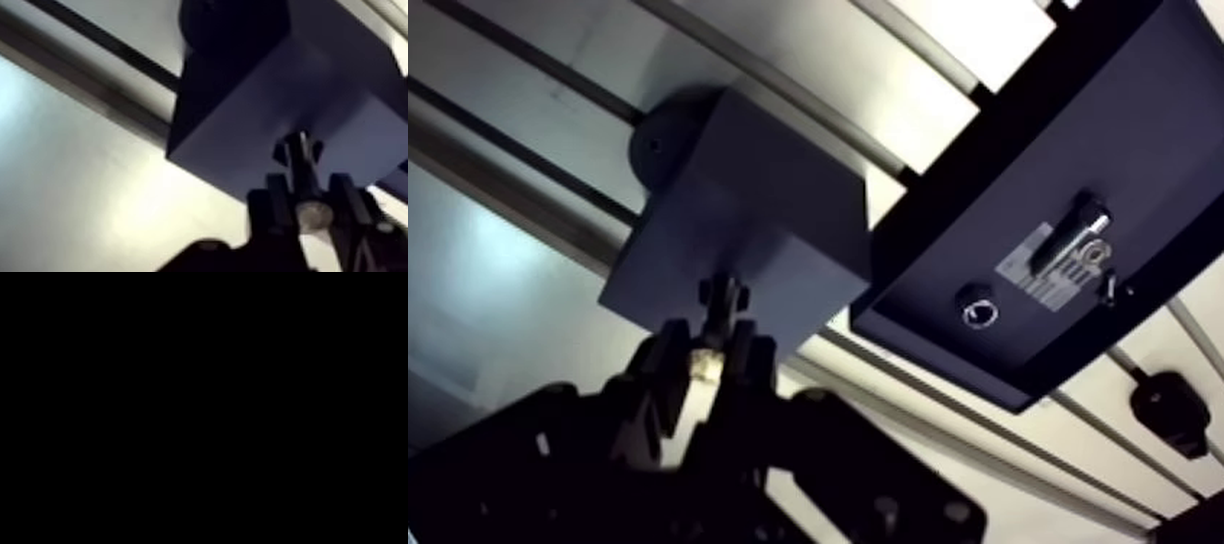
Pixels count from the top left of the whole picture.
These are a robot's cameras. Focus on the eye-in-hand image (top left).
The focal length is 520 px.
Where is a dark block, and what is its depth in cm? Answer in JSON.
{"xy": [281, 61], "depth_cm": 17.2}
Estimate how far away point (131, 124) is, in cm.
27.0
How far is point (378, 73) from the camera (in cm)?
20.0
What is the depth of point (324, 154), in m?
0.20
